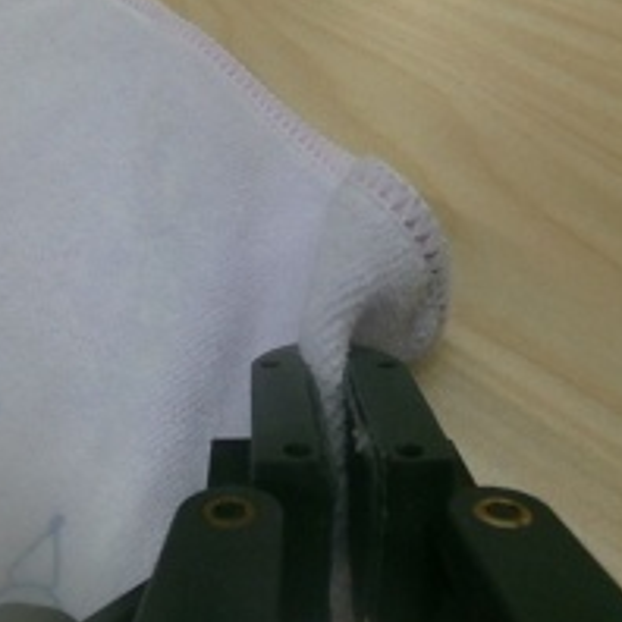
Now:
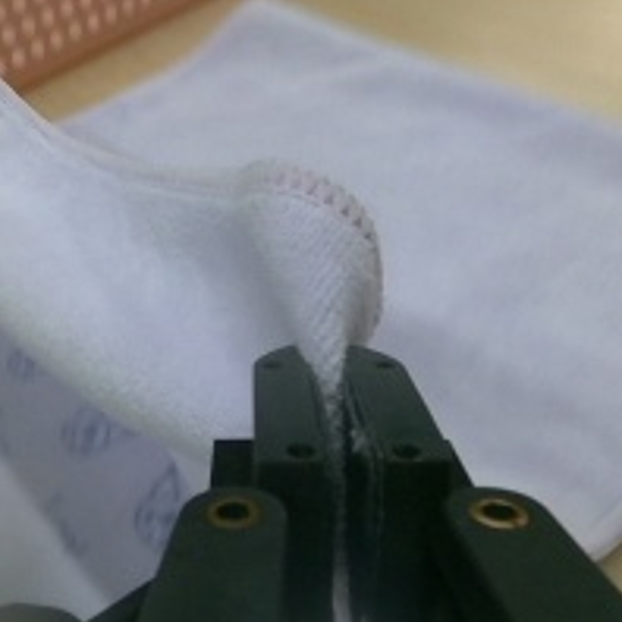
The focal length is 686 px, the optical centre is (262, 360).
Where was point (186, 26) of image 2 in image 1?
out of view
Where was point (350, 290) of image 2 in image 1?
moved
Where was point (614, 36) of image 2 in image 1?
out of view
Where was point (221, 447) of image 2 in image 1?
on the gripper
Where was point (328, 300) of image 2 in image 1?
moved
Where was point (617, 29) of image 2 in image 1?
out of view
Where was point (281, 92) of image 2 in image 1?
out of view
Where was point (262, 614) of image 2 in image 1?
on the gripper
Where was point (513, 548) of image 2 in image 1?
on the gripper
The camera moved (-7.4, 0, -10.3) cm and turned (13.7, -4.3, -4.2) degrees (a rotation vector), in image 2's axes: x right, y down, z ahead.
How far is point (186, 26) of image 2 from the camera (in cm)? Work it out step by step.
Same point in image 1: out of view, so can't triangulate
Estimated depth ≈ 50.0 cm
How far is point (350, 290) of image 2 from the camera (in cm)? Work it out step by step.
Same point in image 1: it moved, so can't triangulate
Estimated depth ≈ 12.3 cm
